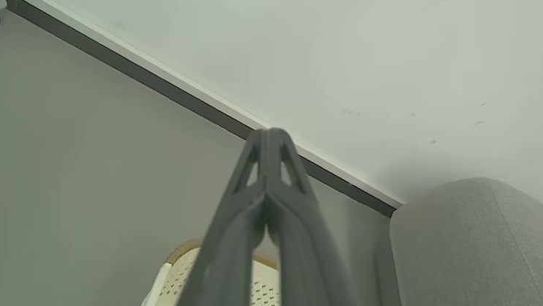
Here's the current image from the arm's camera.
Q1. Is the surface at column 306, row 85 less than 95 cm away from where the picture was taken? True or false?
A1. True.

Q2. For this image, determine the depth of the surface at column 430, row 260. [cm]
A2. 63.9

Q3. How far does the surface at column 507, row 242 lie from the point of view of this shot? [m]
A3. 0.567

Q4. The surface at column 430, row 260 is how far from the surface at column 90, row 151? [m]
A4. 0.610

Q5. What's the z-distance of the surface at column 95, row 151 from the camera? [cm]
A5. 58.4

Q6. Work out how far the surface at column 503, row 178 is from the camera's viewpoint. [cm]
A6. 82.3

